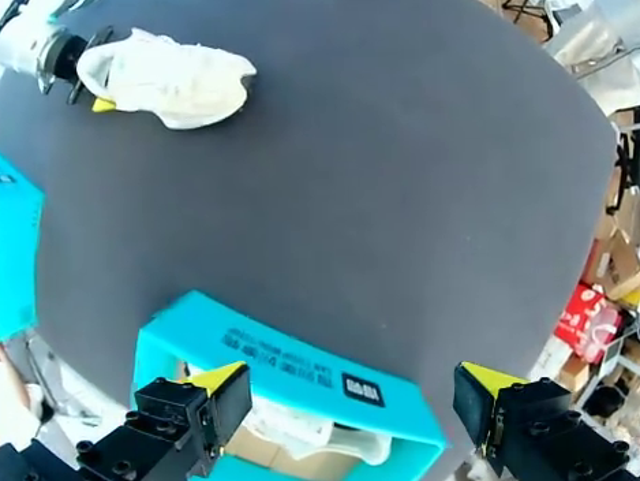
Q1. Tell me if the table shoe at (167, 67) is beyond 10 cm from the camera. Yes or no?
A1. yes

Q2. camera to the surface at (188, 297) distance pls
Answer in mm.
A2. 361 mm from the camera.

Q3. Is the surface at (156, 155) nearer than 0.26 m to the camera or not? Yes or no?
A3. no

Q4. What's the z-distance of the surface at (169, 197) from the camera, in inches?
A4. Looks like 14.5 in.

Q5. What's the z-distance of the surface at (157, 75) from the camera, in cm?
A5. It's roughly 26.0 cm from the lens.

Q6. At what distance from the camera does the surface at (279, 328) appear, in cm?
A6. About 38.8 cm.

